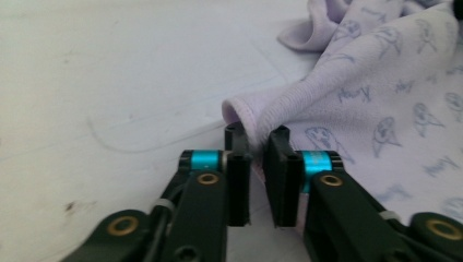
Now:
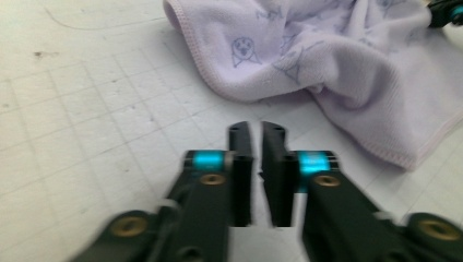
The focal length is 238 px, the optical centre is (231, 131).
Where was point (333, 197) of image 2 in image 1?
on the gripper
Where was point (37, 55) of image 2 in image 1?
[68, 206]
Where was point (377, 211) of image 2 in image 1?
on the gripper
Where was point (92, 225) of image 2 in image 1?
out of view
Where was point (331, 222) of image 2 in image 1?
on the gripper
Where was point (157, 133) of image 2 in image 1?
out of view
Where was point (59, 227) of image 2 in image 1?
out of view
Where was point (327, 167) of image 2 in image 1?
on the gripper
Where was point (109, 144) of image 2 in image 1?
out of view
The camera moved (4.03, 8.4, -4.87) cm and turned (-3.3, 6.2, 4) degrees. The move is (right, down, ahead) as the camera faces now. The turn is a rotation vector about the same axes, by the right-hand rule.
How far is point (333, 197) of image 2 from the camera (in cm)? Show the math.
In image 1: it moves with the camera, so can't triangulate
Depth ≈ 6.3 cm
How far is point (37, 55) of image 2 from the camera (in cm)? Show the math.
In image 1: (68, 206)
Lens distortion: small
Without the rotation = (68, 206) rotated by (3.3, -6.2, -4) degrees = (36, 210)
Shift in y = 210 - 55 = 155 px
Pixels from centre = 210 - 131 = 79 px
Depth = (focal length · move down - pixels from centre · move ahead) / shift = (238 · 8.4 - 79 · (-4.87)) / 155 = (1999.2 - (-384.73)) / 155 = 2383.93 / 155 = 15.4 cm
